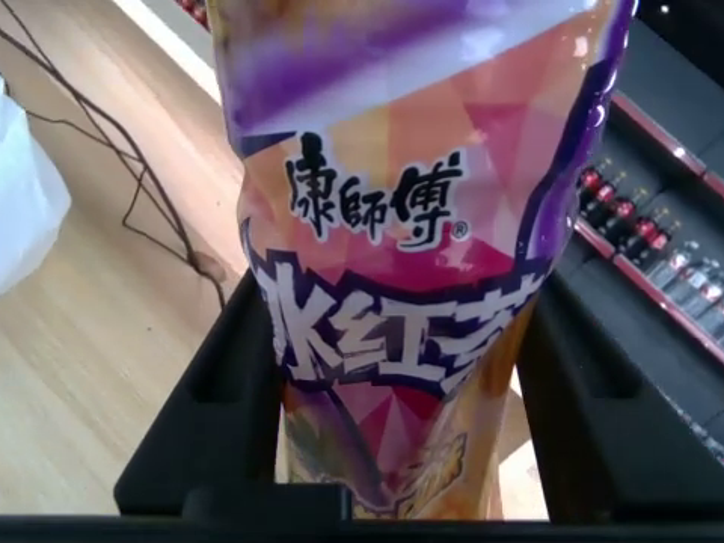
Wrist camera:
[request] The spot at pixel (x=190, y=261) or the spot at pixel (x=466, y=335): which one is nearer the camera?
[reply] the spot at pixel (x=466, y=335)
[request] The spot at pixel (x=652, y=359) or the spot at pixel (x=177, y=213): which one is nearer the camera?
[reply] the spot at pixel (x=177, y=213)
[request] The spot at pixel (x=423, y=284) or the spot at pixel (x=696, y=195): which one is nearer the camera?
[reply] the spot at pixel (x=423, y=284)
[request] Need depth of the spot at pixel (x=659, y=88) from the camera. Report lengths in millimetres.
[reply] about 2197 millimeters
